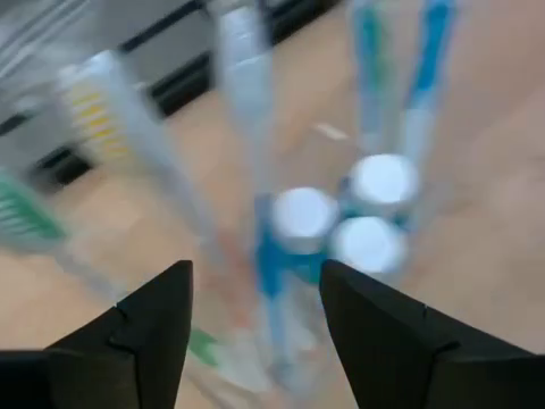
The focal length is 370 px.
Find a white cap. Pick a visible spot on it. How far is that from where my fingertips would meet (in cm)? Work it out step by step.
Where the fingertips would meet: at (255, 272), depth ≈ 11.0 cm
White cap: at (304, 210), depth ≈ 14.2 cm
Ahead = object depth − fingertip depth = 14.2 − 11.0 = 3.2 cm
Right of the fingertips ≈ 2.2 cm
Down from the fingertips ≈ -1.8 cm
Straight-line distance = √(ahead² + right² + down²) = √(3.2² + 2.2² + (-1.8)²) = 4.3 cm
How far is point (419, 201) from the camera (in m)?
0.23
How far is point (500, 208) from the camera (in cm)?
22.2
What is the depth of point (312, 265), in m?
0.15
